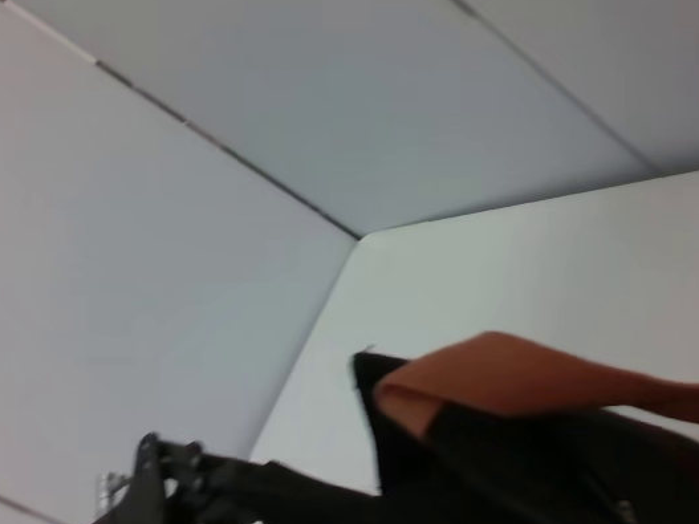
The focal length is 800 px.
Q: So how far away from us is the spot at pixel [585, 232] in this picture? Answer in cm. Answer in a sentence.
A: In this image, the depth of the spot at pixel [585, 232] is roughly 58.0 cm.
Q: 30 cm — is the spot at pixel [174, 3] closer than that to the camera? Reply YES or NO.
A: NO
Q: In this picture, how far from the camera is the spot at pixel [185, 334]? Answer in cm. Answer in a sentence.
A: The range from the camera to the spot at pixel [185, 334] is 82.2 cm.
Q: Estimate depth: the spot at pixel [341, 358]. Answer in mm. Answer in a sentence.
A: The range from the camera to the spot at pixel [341, 358] is 786 mm.
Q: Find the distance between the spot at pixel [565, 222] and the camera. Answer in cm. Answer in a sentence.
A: From the viewpoint of this photo, the spot at pixel [565, 222] is 60.7 cm away.
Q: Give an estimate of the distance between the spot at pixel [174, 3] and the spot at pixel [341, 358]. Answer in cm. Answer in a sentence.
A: The direct distance between the spot at pixel [174, 3] and the spot at pixel [341, 358] works out to 36.0 cm.
